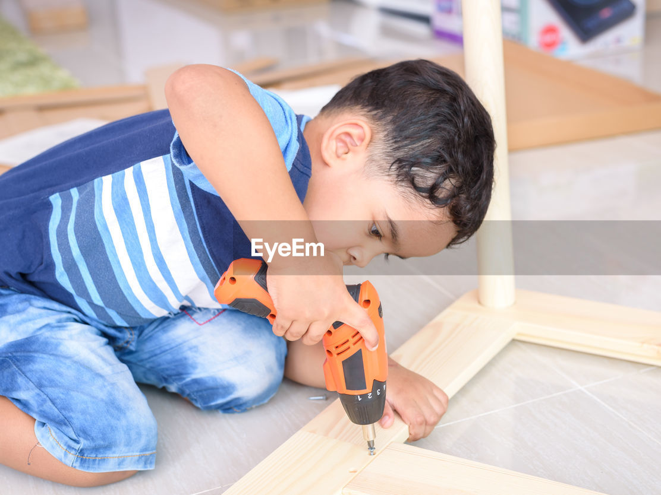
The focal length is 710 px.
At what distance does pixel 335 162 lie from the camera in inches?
34.4

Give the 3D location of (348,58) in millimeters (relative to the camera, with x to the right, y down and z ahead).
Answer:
(72, -771, 2882)

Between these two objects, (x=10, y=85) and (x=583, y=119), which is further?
(x=10, y=85)

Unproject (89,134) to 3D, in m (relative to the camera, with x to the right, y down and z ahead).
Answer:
(-0.36, -0.17, 1.07)

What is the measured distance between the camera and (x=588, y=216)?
1579mm

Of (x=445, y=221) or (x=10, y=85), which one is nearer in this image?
(x=445, y=221)

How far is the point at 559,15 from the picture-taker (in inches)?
114

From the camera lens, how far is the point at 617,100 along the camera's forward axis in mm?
2130

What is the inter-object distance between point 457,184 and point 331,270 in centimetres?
21

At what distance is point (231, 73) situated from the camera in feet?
2.60

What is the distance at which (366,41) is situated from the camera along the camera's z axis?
3495mm

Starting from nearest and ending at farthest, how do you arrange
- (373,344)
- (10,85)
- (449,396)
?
(373,344) → (449,396) → (10,85)

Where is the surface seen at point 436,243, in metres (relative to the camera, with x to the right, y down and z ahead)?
(0.14, 0.00, 0.91)

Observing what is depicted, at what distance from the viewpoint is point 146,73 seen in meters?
2.55

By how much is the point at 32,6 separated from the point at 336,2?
1.98 meters

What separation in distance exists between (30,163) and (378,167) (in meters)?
0.55

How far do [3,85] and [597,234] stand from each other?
274cm

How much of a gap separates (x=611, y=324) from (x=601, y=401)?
151 millimetres

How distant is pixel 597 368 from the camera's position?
107cm

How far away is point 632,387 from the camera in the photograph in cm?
102

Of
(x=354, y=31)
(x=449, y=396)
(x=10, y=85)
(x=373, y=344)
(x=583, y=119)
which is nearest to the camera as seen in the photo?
(x=373, y=344)

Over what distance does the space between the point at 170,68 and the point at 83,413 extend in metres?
1.88

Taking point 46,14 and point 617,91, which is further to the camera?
point 46,14
